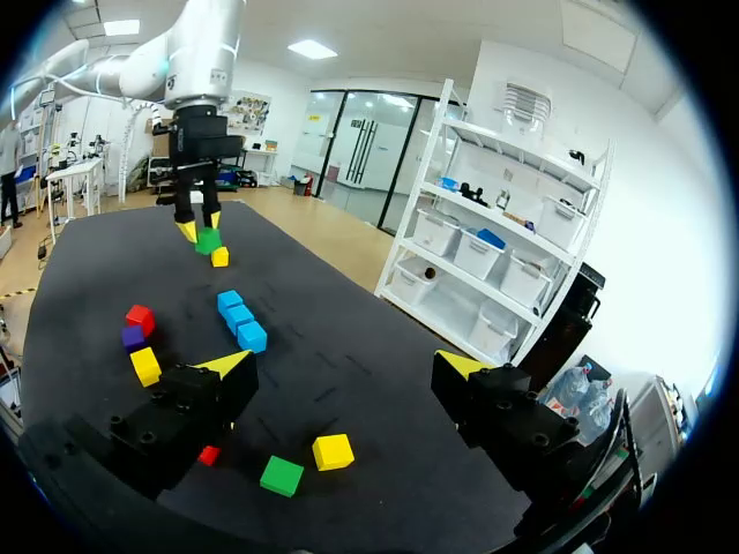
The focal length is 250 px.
**Say the depth of pixel x=366, y=174.**
3.69 metres

**dist pixel x=447, y=297 to pixel x=366, y=174?**
2.55 metres

**Let me know how far beyond pixel x=529, y=187 pixel x=447, y=297 sits along the viewing direction.**
0.53 metres

**In this image, is pixel x=334, y=182 over 6.7 metres away from the camera? Answer yes or no.**
no

**Say which is nearer to the lens: pixel x=345, y=129 or pixel x=446, y=263.**
pixel x=446, y=263

